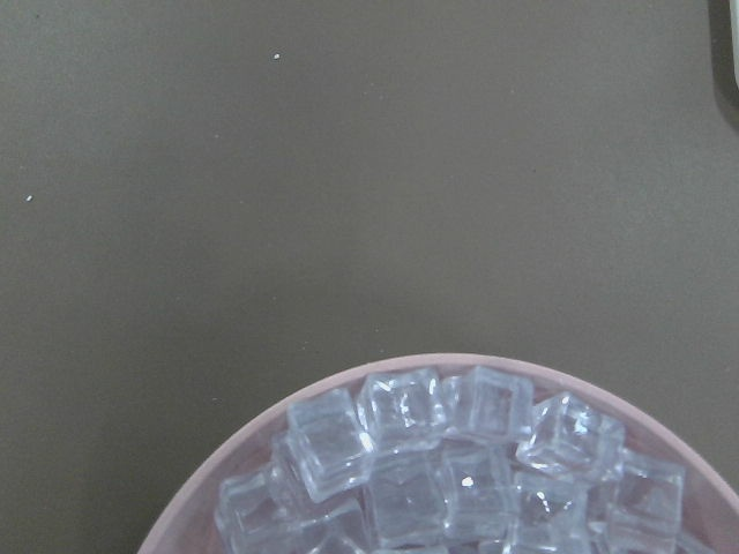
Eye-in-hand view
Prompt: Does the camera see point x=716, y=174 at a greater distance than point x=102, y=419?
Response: Yep

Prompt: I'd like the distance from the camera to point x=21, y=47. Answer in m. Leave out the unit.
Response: 0.314

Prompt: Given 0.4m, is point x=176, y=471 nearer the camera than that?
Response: Yep

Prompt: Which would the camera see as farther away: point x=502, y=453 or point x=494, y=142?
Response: point x=494, y=142

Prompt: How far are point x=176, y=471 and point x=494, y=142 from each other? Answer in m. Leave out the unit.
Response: 0.237

